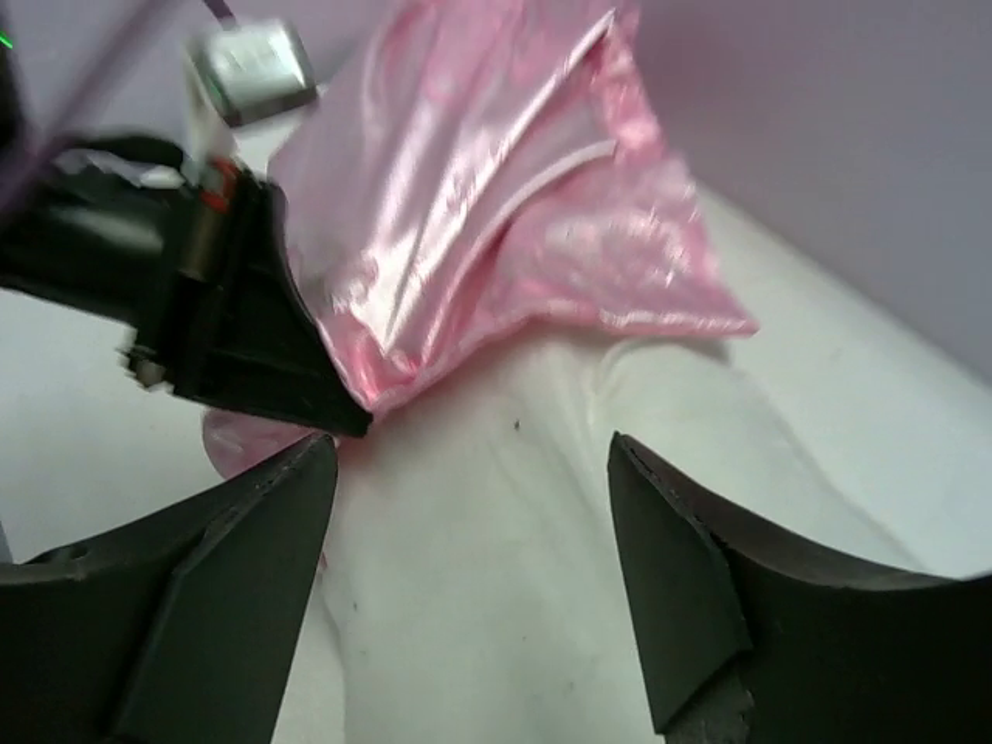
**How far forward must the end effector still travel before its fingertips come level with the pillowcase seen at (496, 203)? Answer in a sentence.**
Along the gripper's pointing direction, the pillowcase seen at (496, 203) lies ahead of the fingertips by 8.1 in.

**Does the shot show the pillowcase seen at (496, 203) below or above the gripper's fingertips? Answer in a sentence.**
In the shot, the pillowcase seen at (496, 203) is above the gripper's fingertips.

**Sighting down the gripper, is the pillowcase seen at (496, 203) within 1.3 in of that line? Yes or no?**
no

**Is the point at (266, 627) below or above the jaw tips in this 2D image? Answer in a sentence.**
The point at (266, 627) appears below the jaw tips in the 2D image.

